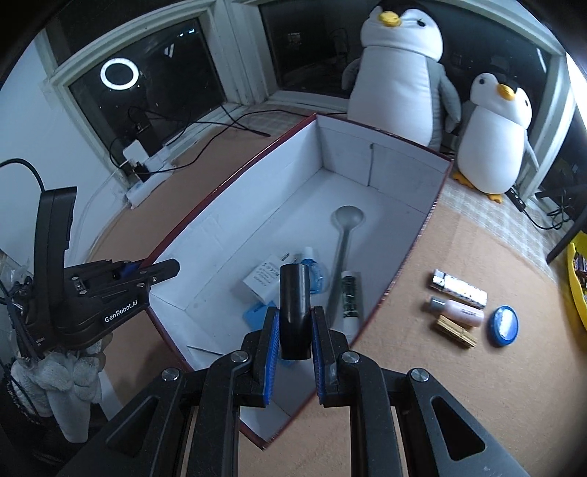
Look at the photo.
Distance from camera to the spoon at pixel (343,253): does it exceed 20 in?
Answer:
no
Estimate depth: the black cylinder at pixel (294,308). Roughly is fine.
Answer:
4 in
Say which is nearer to the lens: pixel (266,104) or pixel (415,359).
Answer:
pixel (415,359)
Can you tell if pixel (256,220) is closer to the camera than pixel (233,202)?
Answer:
no
Tell me the distance between the camera and pixel (250,316). Roughly is fine.
Answer:
9 in
If you measured from the camera, would pixel (438,320) or pixel (485,205) be closer?
Answer:
pixel (438,320)
